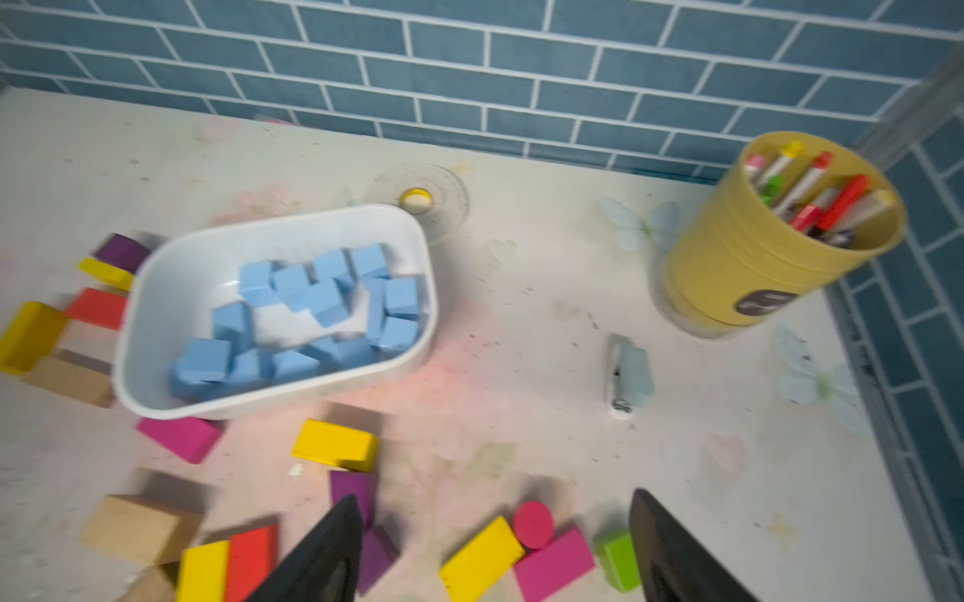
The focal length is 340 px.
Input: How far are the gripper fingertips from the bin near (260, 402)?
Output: about 254 mm
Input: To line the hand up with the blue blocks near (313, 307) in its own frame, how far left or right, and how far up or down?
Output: left 173 mm and down 57 mm
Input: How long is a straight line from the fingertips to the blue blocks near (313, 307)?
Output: about 297 mm
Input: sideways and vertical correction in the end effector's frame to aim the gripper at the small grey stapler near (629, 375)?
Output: right 125 mm and down 95 mm
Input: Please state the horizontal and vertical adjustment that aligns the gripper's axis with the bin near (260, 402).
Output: left 184 mm and down 93 mm
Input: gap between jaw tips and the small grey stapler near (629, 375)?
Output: about 243 mm
